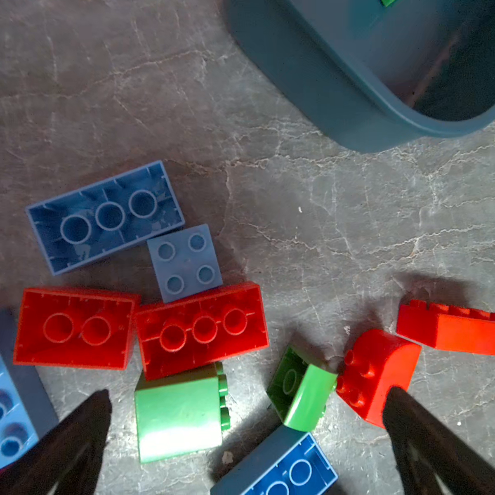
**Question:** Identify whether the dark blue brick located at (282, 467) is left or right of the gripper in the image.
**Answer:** Right.

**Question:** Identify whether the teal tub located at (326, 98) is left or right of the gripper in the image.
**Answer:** Right.

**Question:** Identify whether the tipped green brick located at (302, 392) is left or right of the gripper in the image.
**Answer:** Right.

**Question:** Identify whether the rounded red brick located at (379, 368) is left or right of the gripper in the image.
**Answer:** Right.

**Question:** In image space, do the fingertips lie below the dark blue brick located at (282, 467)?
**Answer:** No.

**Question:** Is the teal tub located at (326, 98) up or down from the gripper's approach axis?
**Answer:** Up.

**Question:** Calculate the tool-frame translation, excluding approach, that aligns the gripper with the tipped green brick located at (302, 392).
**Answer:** 3.0 cm to the right, 4.2 cm down.

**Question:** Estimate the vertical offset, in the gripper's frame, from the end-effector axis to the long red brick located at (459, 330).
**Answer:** 2.8 cm down.

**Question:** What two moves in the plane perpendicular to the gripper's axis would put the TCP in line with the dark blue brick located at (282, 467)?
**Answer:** 2.1 cm to the right, 9.0 cm down.

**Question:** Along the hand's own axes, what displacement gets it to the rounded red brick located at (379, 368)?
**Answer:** 7.6 cm to the right, 4.1 cm down, 4.9 cm forward.

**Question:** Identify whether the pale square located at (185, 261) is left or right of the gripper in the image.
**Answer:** Left.

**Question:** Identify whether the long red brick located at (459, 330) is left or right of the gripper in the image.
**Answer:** Right.

